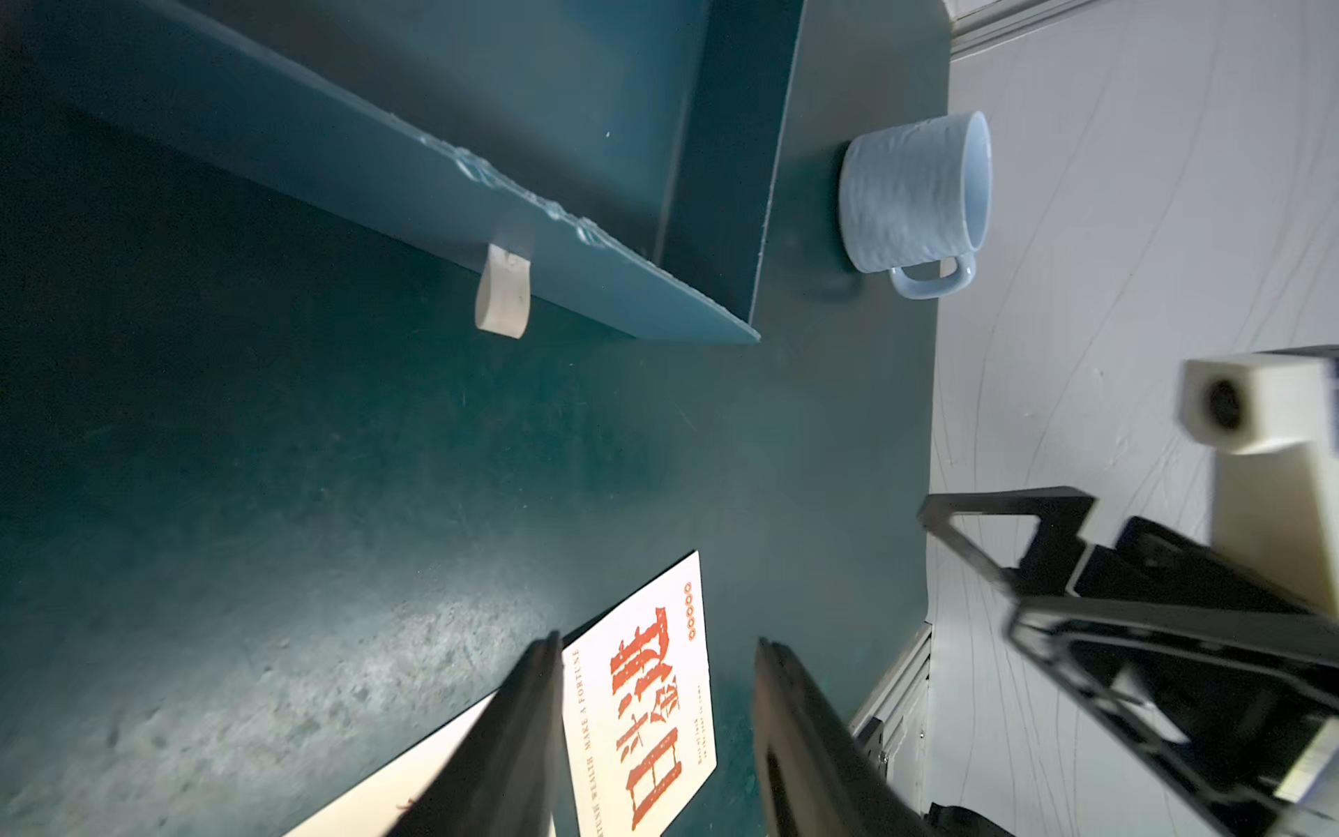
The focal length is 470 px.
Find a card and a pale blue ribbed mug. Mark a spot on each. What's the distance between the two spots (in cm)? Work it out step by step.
Card: at (639, 730), depth ≈ 24.5 cm
Pale blue ribbed mug: at (913, 193), depth ≈ 32.5 cm
Difference in the image plane ≈ 35.1 cm
Depth difference = 32.5 - 24.5 = 8.0 cm
Straight-line distance = sqrt(difference in the image plane^2 + depth difference^2) = sqrt(35.1^2 + 8.0^2) = 36.0 cm
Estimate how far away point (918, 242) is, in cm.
34.0
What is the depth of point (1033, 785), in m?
0.587
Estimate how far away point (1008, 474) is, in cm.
57.5
